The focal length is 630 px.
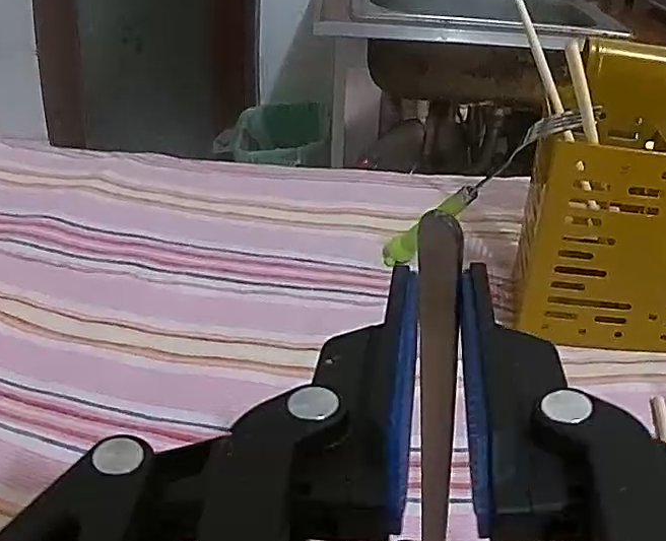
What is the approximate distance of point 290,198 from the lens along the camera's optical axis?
0.478 m

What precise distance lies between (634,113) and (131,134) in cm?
164.0

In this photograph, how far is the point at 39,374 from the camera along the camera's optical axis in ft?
1.039

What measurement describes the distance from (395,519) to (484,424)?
19 millimetres

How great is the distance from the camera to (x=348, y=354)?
98mm

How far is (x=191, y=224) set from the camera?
440mm

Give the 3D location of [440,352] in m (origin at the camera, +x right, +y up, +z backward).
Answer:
(0.020, -0.016, -0.117)

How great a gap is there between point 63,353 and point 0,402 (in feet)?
0.163

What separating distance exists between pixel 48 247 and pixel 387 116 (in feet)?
3.694

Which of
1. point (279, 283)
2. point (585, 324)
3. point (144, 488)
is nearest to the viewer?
point (144, 488)

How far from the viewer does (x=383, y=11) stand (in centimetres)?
103.5

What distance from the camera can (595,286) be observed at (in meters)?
0.329

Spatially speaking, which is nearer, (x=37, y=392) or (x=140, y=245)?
(x=37, y=392)

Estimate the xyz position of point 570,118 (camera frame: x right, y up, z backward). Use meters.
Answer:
(0.118, 0.074, -0.291)

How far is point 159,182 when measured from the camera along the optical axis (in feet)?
1.592

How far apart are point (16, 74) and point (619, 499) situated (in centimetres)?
192.6

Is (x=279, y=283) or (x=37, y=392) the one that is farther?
(x=279, y=283)

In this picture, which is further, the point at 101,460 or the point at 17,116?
the point at 17,116

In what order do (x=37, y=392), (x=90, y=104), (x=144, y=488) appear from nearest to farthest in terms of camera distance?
(x=144, y=488) < (x=37, y=392) < (x=90, y=104)

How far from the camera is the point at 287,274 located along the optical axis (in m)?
0.403

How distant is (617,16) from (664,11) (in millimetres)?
124

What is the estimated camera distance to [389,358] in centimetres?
9.5

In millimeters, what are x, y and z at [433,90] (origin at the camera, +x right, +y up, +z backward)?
(184, 333, -1121)
